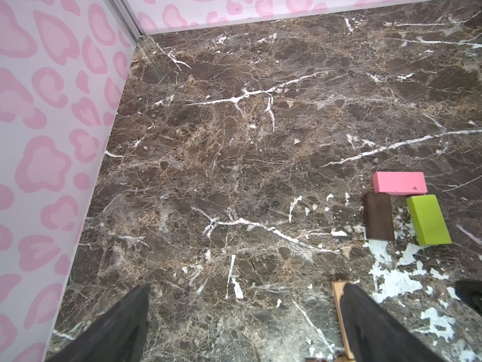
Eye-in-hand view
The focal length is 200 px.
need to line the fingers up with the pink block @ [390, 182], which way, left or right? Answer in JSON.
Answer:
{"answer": "right"}
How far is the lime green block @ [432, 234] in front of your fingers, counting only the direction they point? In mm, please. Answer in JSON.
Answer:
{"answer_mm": 138}
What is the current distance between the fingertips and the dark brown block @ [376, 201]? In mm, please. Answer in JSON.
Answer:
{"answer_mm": 261}
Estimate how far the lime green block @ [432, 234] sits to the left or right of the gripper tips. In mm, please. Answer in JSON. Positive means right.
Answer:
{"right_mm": 241}
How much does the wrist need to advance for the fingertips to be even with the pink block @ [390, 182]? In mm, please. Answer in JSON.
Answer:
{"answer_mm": 192}
